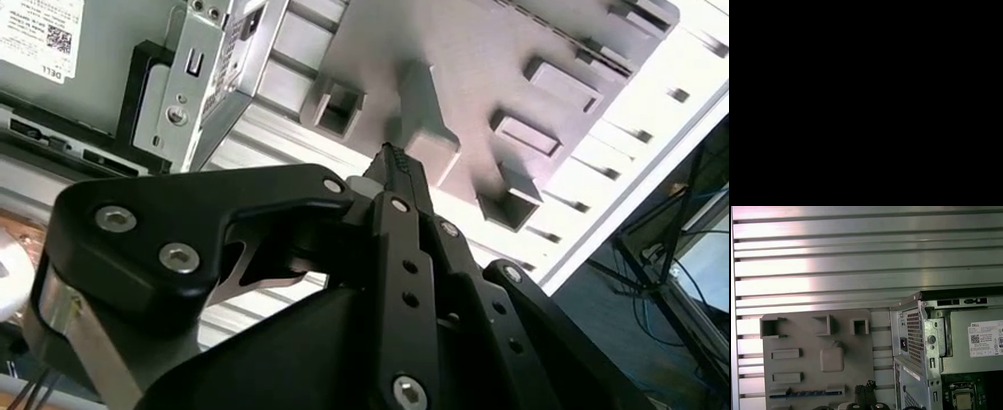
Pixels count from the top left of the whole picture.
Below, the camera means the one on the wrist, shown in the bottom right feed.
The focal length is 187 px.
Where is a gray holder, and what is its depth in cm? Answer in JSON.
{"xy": [808, 367], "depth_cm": 36.9}
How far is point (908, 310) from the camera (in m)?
0.30
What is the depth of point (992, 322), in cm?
22.6
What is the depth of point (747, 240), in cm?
38.4
